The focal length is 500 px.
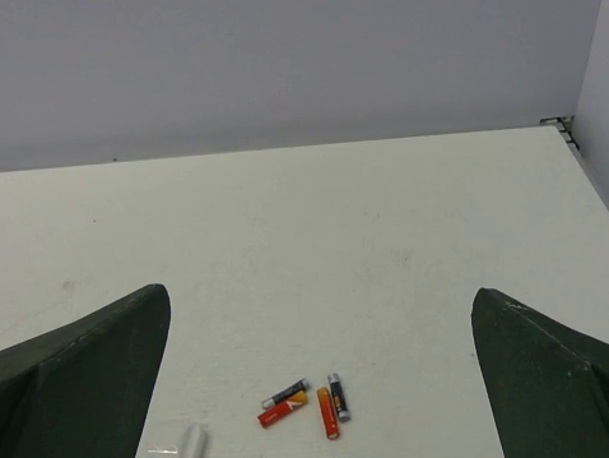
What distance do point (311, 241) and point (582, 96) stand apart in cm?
44.0

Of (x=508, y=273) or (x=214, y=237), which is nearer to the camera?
(x=508, y=273)

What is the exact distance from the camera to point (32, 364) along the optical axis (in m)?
0.087

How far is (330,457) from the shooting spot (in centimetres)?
37.9

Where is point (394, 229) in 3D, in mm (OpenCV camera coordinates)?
(102, 0, 565)

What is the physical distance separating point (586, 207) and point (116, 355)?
56.7 cm

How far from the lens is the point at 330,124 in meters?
0.756

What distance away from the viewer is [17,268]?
60.2 centimetres

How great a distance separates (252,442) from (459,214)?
33.2 cm

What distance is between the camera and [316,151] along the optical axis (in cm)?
70.9

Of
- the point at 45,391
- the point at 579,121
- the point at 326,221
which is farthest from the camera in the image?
the point at 579,121

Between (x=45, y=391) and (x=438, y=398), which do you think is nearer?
(x=45, y=391)

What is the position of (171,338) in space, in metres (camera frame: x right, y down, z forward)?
(-0.128, 0.106, 0.490)

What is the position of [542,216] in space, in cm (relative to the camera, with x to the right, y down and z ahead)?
(26.6, -1.4, 54.8)

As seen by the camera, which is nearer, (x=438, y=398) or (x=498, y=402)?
(x=498, y=402)

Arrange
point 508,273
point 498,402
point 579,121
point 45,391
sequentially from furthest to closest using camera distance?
point 579,121, point 508,273, point 498,402, point 45,391

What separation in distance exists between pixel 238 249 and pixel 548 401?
49.4 centimetres

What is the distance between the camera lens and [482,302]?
0.456ft

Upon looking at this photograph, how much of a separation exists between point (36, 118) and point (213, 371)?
556 mm

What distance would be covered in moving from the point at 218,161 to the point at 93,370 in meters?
0.635

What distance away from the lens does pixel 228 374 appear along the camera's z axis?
0.450 meters

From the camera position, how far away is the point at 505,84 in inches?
27.14

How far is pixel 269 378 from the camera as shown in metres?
0.441
